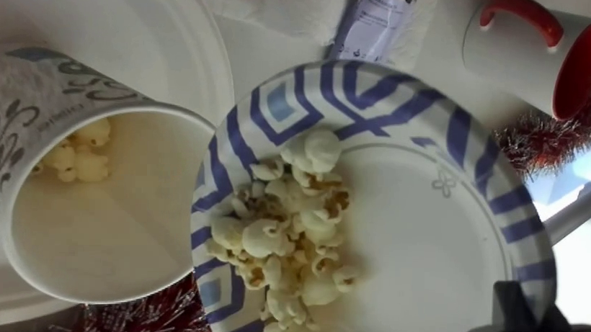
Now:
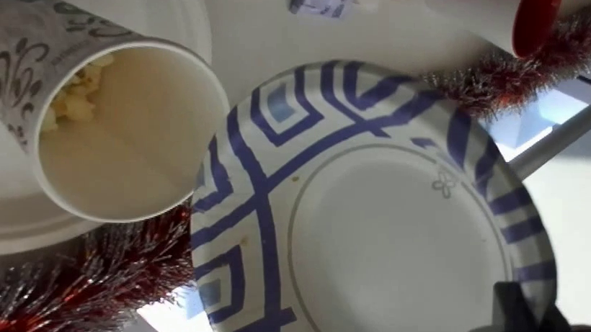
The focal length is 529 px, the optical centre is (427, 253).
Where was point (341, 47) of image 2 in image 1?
hidden
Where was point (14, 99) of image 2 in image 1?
out of view
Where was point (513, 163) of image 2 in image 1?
[548, 225]
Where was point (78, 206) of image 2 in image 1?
[59, 289]
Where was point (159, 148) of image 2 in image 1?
[164, 218]
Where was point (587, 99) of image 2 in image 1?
out of view
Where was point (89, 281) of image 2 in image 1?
out of view
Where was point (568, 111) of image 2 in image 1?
out of view
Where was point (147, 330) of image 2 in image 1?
out of view
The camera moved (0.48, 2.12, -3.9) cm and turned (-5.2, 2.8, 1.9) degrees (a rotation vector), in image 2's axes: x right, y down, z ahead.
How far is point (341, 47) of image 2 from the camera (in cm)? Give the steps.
In image 1: hidden, so can't triangulate
Estimated depth ≈ 47.6 cm
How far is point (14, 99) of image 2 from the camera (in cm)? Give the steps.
In image 1: out of view, so can't triangulate
Estimated depth ≈ 21.6 cm
